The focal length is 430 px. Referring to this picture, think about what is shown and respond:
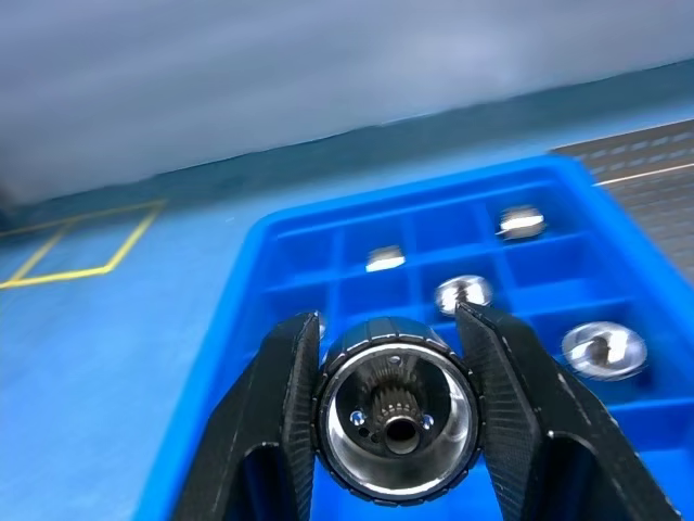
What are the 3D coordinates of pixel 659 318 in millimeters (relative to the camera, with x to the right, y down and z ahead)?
(133, 24, 183)

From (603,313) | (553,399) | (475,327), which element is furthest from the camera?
(603,313)

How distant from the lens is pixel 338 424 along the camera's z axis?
3.27 inches

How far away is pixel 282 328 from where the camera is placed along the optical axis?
0.08 meters

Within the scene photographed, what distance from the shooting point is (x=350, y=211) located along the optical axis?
28.4cm

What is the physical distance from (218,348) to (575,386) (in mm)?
174

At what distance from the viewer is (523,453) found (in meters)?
0.06

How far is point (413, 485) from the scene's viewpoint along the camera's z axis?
0.265 ft

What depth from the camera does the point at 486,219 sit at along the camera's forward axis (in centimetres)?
27.9

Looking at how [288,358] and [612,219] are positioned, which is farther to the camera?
[612,219]

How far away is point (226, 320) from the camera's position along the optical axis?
22.3 centimetres

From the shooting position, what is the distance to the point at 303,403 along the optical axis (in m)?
0.07

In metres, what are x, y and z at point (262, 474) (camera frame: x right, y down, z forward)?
(-0.012, 0.030, 0.060)

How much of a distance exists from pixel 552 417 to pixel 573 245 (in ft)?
0.69

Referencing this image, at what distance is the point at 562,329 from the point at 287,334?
0.588 feet

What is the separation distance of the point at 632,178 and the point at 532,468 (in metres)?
0.38

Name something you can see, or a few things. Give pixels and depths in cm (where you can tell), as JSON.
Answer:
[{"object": "bright blue gridded plastic tray", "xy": [326, 266]}, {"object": "shiny silver hollow metal roller", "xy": [398, 421], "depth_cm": 7.7}]

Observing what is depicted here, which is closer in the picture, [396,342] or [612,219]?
[396,342]
